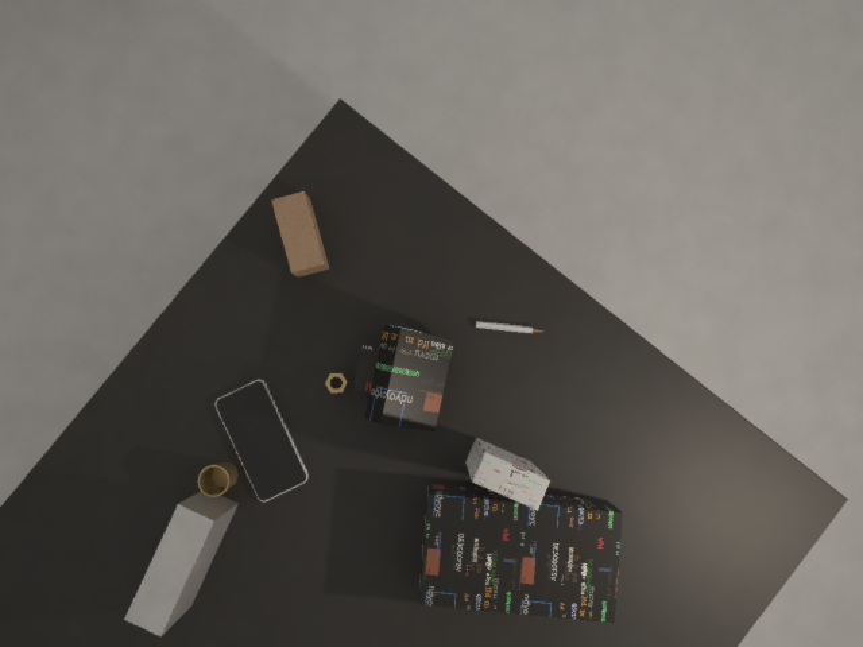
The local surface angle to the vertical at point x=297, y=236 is 90°.
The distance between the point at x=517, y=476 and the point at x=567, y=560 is 154 mm.
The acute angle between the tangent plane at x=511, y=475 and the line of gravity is 90°.
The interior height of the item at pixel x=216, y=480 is 41 mm.
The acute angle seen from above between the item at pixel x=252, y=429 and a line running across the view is 64°.
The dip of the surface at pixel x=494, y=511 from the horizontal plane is 0°.
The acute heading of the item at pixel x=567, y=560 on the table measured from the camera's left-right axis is 5°.
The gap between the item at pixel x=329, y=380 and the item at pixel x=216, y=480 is 162 mm.
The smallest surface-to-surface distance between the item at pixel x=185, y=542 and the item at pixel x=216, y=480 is 6 mm.
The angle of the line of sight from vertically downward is 4°.
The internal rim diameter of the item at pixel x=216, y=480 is 36 mm.
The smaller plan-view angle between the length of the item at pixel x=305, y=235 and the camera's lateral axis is 74°.
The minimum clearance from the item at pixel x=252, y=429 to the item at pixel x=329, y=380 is 74 mm.
